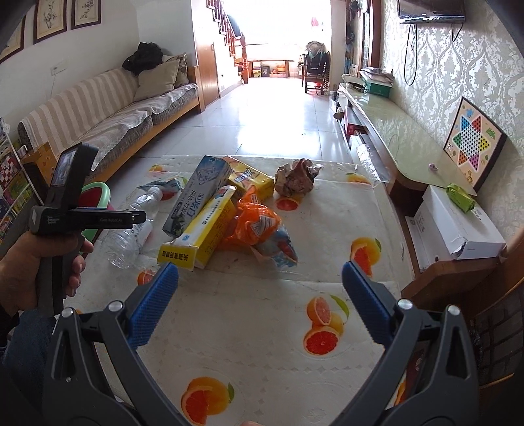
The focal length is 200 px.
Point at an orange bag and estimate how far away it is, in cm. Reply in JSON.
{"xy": [258, 223], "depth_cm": 23.4}
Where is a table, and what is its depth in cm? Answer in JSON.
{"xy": [262, 360], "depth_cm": 17.4}
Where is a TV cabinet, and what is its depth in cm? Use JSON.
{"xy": [393, 138], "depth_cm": 66.3}
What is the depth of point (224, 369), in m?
0.166
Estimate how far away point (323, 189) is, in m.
0.374
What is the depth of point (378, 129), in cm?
72.1
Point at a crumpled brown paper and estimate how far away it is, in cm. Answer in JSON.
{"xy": [294, 180], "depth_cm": 35.6}
